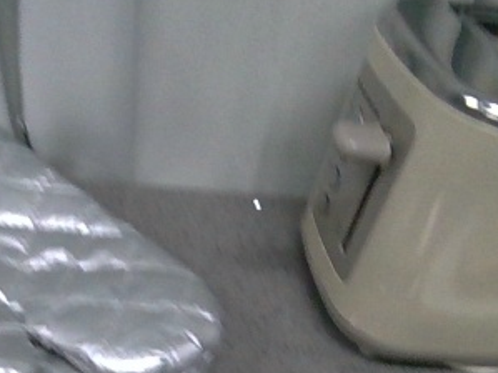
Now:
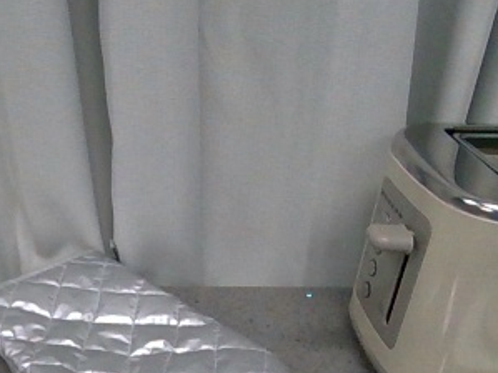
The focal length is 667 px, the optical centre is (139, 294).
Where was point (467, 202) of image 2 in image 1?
[467, 102]
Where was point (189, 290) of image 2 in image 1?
[112, 186]
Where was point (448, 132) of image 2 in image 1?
[453, 7]
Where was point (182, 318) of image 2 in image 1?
[93, 223]
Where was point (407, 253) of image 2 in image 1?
[379, 164]
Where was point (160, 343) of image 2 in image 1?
[61, 254]
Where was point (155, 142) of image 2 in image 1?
out of view
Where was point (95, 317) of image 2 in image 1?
out of view
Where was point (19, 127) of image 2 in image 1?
out of view
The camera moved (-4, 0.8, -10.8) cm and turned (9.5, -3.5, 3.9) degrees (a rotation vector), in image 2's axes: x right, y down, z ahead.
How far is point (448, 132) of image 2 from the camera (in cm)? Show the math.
In image 1: (453, 7)
Lens distortion: small
Corrected for the turn = (453, 7) rotated by (-9.5, 3.5, -3.9) degrees = (468, 103)
Parallax in y = 103 - 132 = -29 px
Pixels from centre = 103 - 294 = -191 px
Depth = (focal length * move down - pixels from centre * move ahead) / parallax = (667 * 0.8 - (-191) * (-10.8)) / (-29) = (533.6 - 2062.8) / (-29) = -1529.2 / (-29) = 52.7 cm
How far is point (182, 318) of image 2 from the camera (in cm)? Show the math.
In image 1: (93, 223)
Lens distortion: small
Corrected for the turn = (93, 223) rotated by (-9.5, 3.5, -3.9) degrees = (133, 336)
Parallax in x = 133 - 182 = -49 px
Pixels from centre = 133 - 139 = -6 px
Depth = (focal length * move right - pixels from centre * move ahead) / parallax = (667 * (-4) - (-6) * (-10.8)) / (-49) = (-2668 - 64.8) / (-49) = -2732.8 / (-49) = 55.8 cm
